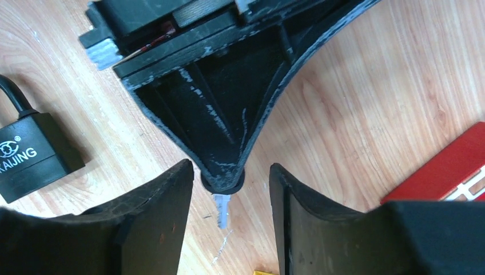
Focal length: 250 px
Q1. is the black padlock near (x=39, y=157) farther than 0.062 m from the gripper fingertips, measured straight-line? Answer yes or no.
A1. Yes

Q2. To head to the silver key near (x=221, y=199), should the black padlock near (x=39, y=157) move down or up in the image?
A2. Down

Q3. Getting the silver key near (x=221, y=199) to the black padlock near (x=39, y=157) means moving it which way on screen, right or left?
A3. Left

